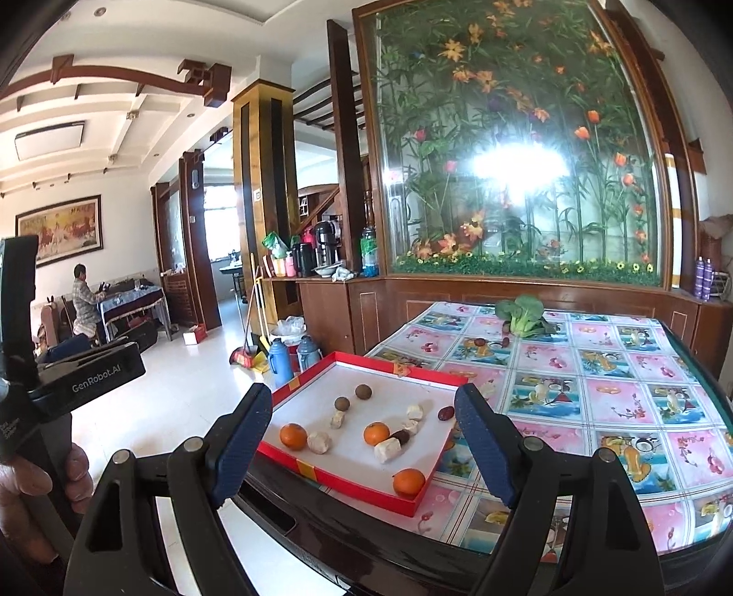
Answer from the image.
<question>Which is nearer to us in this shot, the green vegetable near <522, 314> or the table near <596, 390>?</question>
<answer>It's the table.</answer>
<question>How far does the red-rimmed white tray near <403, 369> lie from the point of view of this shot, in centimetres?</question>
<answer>Looks like 46.8cm.</answer>
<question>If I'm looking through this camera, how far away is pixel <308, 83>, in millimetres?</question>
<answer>Maybe 2480mm.</answer>
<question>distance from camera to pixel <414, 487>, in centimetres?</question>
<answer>Pixel <414, 487> sits about 23.6cm away.</answer>
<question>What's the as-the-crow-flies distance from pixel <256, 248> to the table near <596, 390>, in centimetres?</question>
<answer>I'd say 237.0cm.</answer>
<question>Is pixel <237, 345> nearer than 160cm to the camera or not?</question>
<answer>Nope</answer>
